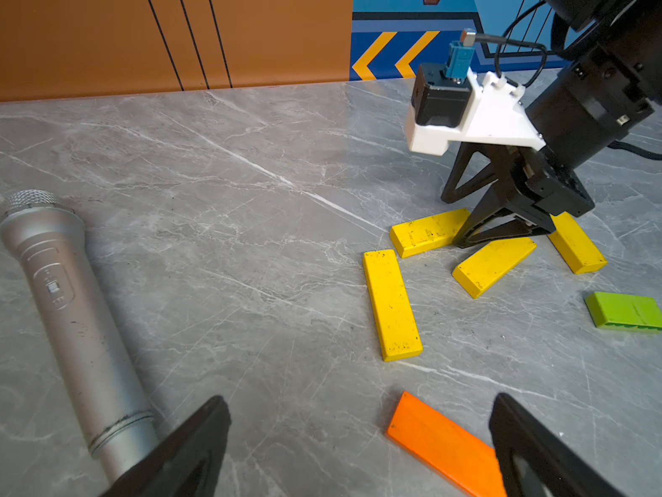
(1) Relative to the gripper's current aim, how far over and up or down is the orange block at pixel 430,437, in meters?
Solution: Right 0.045 metres, down 0.099 metres
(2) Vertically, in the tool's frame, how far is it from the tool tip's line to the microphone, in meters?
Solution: Up 0.002 metres
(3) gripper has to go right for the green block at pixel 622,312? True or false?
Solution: True
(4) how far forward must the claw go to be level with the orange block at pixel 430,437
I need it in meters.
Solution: Roughly 0.051 metres
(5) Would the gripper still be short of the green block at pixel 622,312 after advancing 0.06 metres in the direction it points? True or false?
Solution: True
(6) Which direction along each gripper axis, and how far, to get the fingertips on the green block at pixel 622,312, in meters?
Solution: Right 0.233 metres, down 0.075 metres, forward 0.140 metres
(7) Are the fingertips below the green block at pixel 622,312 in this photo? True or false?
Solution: True
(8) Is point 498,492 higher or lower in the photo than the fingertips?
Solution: Lower
